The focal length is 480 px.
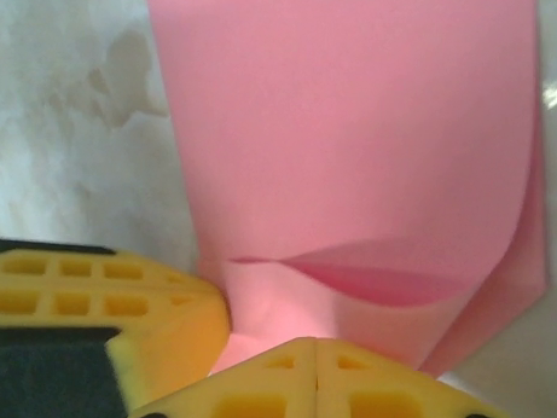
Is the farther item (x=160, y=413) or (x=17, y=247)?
(x=17, y=247)

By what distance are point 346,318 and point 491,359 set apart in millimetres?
32

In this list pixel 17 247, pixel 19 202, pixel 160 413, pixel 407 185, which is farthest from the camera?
pixel 19 202

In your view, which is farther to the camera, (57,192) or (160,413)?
(57,192)

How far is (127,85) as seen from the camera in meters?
0.148

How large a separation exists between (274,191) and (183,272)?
0.141 ft

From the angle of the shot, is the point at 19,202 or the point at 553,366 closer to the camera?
the point at 553,366

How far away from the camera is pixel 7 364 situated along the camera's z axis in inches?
3.66

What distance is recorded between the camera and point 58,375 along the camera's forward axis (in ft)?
0.317

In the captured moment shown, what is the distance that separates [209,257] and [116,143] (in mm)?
54

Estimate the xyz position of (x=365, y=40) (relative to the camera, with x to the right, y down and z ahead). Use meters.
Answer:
(0.017, -0.032, 0.088)

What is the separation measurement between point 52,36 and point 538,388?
0.184 metres

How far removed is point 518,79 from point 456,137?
0.014 metres

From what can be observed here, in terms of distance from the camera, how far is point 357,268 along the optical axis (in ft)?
0.337

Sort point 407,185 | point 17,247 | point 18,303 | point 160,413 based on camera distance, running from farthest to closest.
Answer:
point 17,247, point 18,303, point 407,185, point 160,413

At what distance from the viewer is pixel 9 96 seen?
0.214m

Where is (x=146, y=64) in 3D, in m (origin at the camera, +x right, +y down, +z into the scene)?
(-0.038, -0.042, 0.139)

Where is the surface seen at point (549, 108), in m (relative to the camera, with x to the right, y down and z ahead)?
(0.042, -0.016, 0.069)

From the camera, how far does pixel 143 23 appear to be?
0.135 metres

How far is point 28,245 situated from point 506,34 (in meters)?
0.127

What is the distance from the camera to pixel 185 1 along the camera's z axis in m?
0.121

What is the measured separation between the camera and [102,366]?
100 mm

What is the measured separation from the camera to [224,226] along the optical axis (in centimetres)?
13.1
